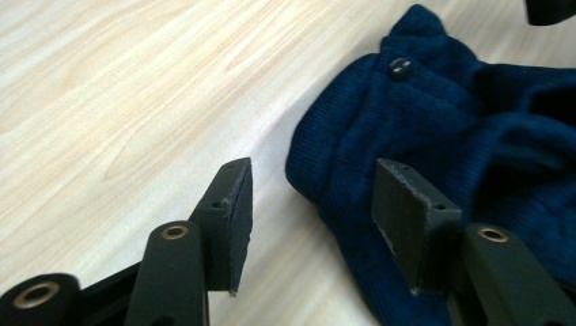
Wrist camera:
Prompt: Verify: the point at 412,242 has smaller depth from the camera than the point at 357,107. Reply YES or NO.
Response: YES

Prompt: how far away is the point at 147,121 from the camera in this shot
Response: 17.9 centimetres

Prompt: Estimate depth: the point at 250,14.
Response: 22.0 centimetres

Prompt: Is the point at 315,177 at less than 18 centimetres from the camera? Reply YES or NO.
Response: YES

Prompt: The point at 90,203 vs the point at 364,208: is the first one farther from the camera? Reply YES or NO.
Response: YES

